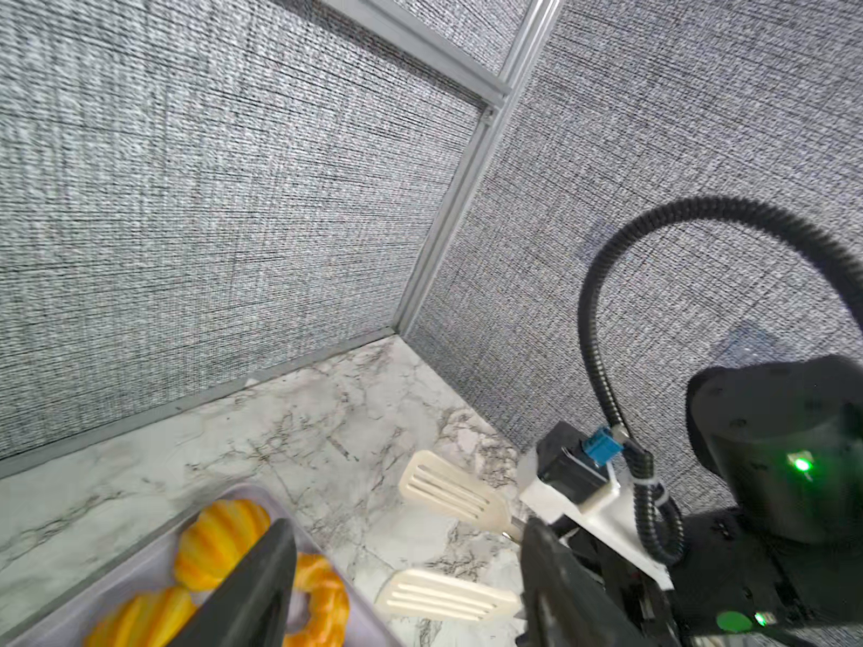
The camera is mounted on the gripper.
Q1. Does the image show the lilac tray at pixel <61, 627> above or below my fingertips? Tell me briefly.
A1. In the image, the lilac tray at pixel <61, 627> is below the fingertips.

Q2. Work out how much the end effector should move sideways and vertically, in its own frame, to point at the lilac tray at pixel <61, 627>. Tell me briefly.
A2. The gripper should go 27.1cm to the left and 23.8cm down.

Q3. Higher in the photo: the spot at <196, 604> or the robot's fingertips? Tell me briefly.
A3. In the photo, the robot's fingertips appear higher than the spot at <196, 604>.

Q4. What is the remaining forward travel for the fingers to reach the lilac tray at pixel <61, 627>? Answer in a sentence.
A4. Counting only the direction the gripper points, the lilac tray at pixel <61, 627> is ahead of the jaw tips by 9.3cm.

